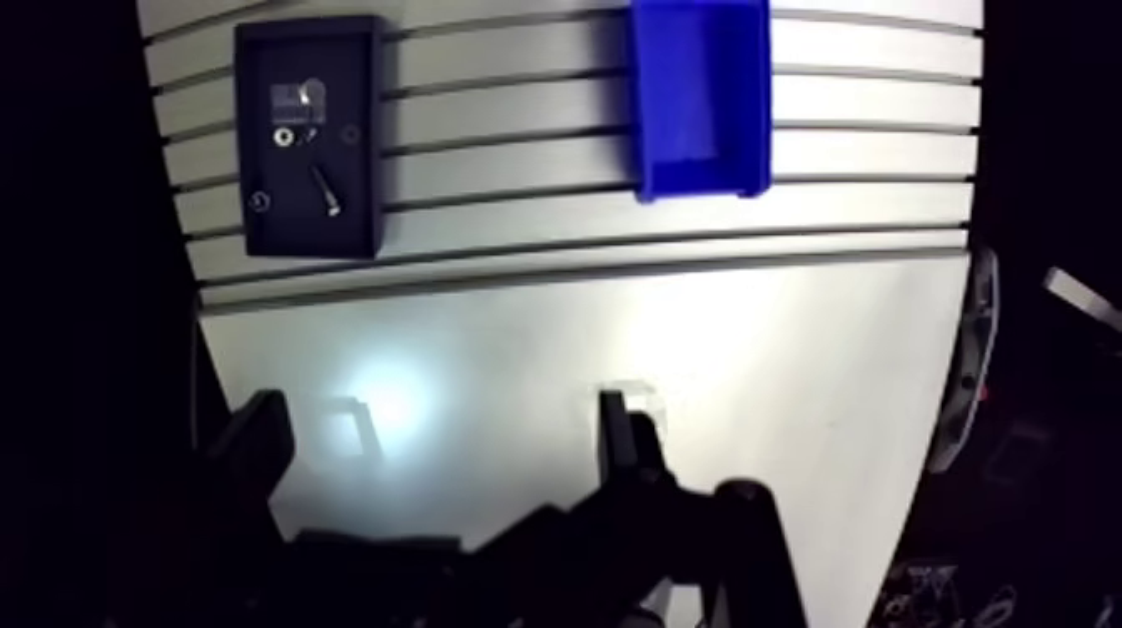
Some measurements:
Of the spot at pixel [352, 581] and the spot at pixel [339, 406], the spot at pixel [352, 581] is higher.
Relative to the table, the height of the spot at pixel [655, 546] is 45.2 cm.
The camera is 54.2 cm above the table.
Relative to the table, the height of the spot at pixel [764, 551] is 46.7 cm.
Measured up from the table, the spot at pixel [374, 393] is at 0.0 cm.
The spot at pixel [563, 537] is 46.5 cm above the table.
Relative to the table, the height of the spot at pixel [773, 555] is 46.8 cm.
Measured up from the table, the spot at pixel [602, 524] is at 46.1 cm.
